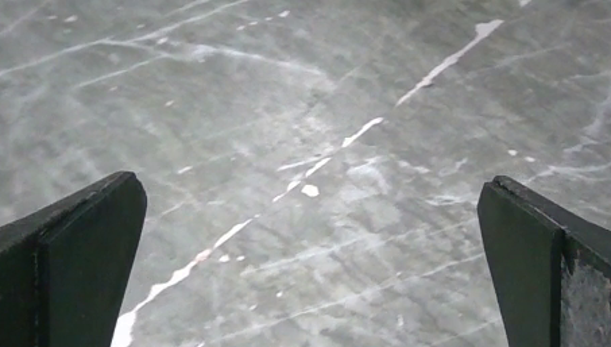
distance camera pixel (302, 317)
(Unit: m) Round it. The depth is 0.31m.
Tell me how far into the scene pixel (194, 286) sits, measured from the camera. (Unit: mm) Looks like 319mm.
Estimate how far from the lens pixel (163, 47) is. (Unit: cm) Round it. 38cm.
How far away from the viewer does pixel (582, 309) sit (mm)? Looks like 90mm.
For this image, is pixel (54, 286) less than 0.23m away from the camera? yes
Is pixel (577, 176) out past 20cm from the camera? yes
